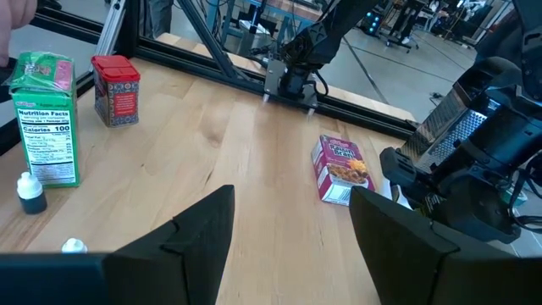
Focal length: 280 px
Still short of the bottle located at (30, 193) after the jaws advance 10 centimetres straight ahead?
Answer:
yep
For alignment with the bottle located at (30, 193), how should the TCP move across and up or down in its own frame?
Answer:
23.8 centimetres to the left, 7.4 centimetres down
